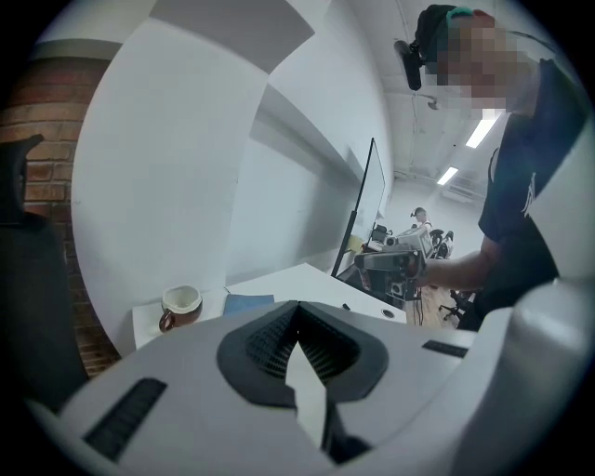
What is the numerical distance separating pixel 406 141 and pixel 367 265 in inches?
149.73

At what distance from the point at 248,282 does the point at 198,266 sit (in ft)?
0.687

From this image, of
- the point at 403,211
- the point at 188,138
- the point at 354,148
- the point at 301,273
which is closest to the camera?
the point at 188,138

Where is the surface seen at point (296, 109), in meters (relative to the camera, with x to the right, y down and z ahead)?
(0.003, -0.510, 0.451)

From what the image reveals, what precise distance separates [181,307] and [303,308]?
325 mm

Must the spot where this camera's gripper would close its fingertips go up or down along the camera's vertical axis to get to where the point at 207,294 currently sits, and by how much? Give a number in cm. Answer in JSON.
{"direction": "down", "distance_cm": 12.9}

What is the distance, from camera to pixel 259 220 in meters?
0.699

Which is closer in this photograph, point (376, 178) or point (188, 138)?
point (188, 138)

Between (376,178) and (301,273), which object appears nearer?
(301,273)

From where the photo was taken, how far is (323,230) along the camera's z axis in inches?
50.95

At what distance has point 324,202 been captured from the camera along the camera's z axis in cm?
115.0

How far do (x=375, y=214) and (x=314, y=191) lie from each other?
1.145 meters

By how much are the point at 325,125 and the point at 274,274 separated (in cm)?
78.8

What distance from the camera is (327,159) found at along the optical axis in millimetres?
940

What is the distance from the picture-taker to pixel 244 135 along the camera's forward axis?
12.81 inches

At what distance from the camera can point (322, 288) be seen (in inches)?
23.42

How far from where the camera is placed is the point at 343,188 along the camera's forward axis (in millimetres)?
1355

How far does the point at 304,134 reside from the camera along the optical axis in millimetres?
655

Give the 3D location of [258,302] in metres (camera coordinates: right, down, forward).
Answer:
(-0.114, 0.210, 0.407)

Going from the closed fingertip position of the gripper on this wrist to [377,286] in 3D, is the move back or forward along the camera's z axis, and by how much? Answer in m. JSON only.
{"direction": "forward", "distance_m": 0.156}

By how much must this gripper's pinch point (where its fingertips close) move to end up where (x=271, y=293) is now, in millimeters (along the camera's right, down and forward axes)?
(-97, 156, 373)

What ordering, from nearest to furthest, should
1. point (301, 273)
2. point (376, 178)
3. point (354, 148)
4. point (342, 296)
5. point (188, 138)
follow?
1. point (188, 138)
2. point (342, 296)
3. point (301, 273)
4. point (354, 148)
5. point (376, 178)

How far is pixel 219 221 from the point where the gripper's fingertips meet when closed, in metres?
0.347

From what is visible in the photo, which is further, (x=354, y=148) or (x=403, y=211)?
(x=403, y=211)

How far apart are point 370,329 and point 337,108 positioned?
0.999 meters

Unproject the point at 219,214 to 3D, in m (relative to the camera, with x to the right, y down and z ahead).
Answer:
(-0.208, -0.059, 0.356)

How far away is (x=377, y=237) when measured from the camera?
3496mm
